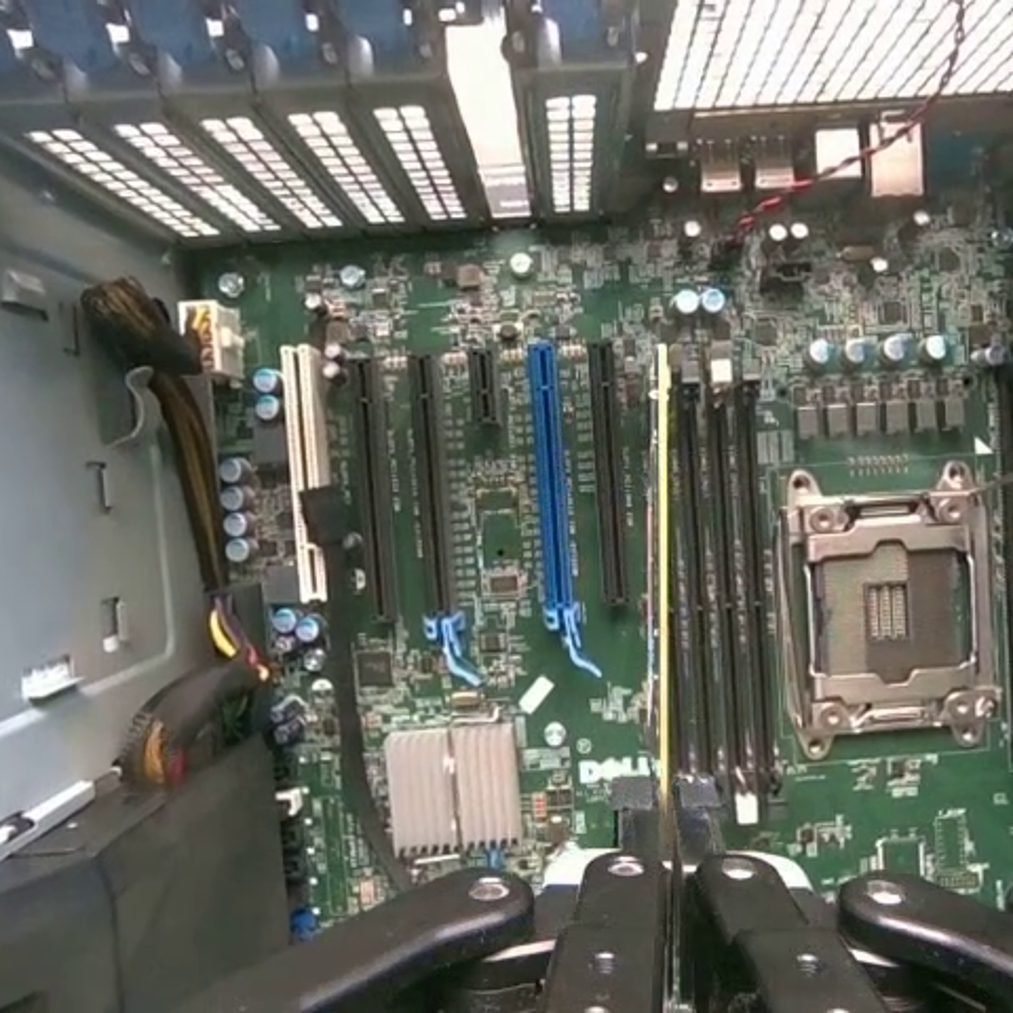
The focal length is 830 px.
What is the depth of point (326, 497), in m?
0.274
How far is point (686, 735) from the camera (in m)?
0.296
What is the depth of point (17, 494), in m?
0.197
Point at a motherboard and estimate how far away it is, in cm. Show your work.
Position in the image: (503, 391)
Edges: (275, 626), (1008, 561)
Span in the image = sqrt((1008 - 275)^2 + (626 - 561)^2) = 736 px
Real span ≈ 26.2 cm
Depth = focal length * real span / span in the image = 830 * 26.2 / 736 = 29.5 cm
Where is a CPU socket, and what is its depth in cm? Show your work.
Position in the image: (883, 570)
Edges: (879, 494), (892, 728)
Span in the image = sqrt((892 - 879)^2 + (728 - 494)^2) = 234 px
Real span ≈ 8.4 cm
Depth = focal length * real span / span in the image = 830 * 8.4 / 234 = 29.8 cm
